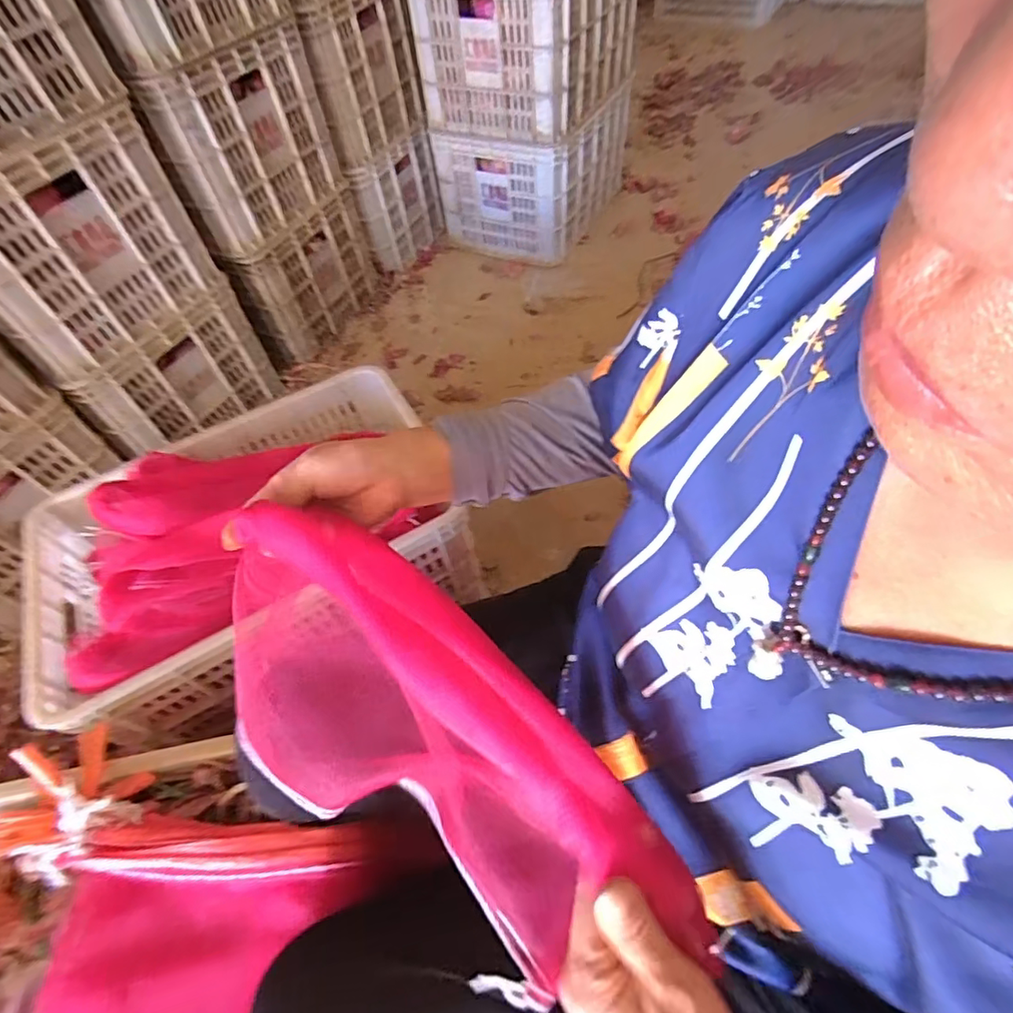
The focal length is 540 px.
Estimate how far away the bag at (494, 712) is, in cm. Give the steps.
Opposite edges: (324, 515), (549, 1004)
True span ≈ 33.4 cm
Span in pixels = √((549 − 324)² + (1004 − 515)²) = 538 px
Depth = focal length × true span ÷ span in pixels = 540 × 33.4 ÷ 538 = 33.5 cm
